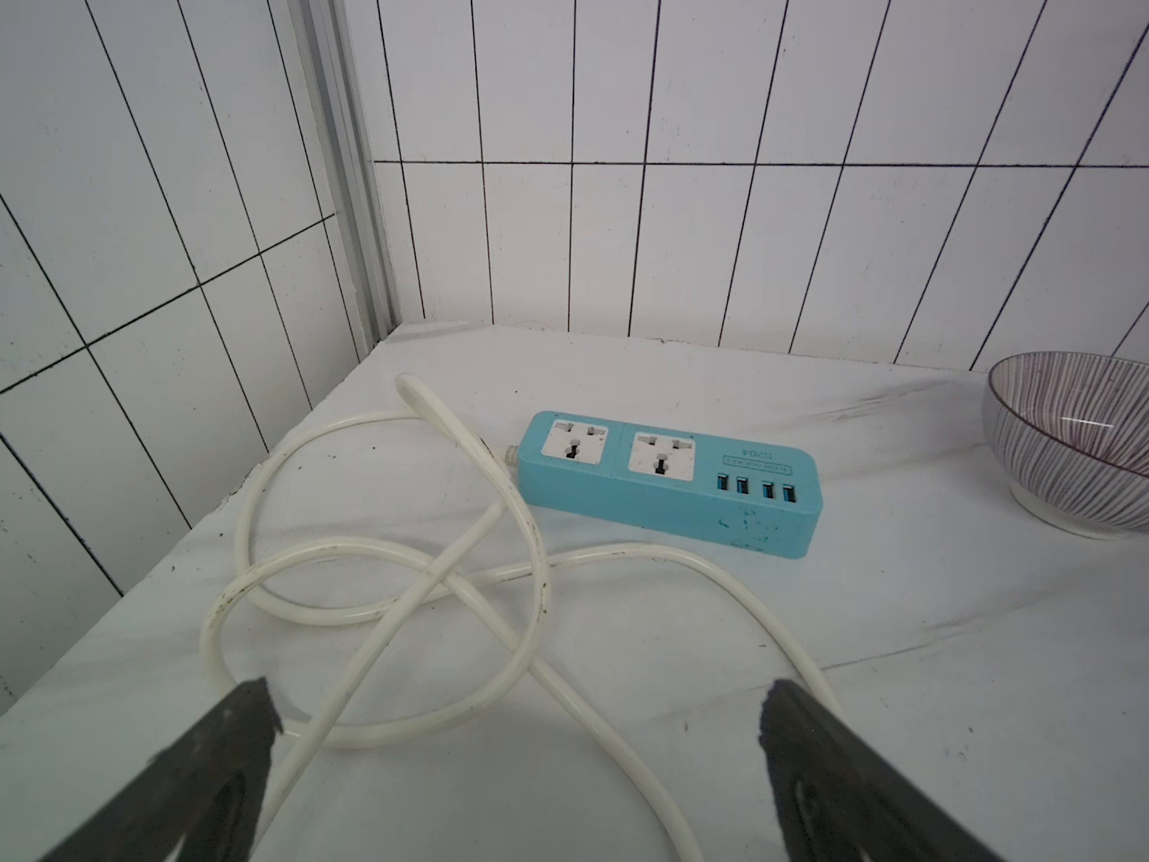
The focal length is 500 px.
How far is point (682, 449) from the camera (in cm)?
27.3
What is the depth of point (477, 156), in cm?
40.4
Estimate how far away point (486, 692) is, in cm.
20.3
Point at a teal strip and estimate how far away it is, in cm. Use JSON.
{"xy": [668, 483], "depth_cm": 25.2}
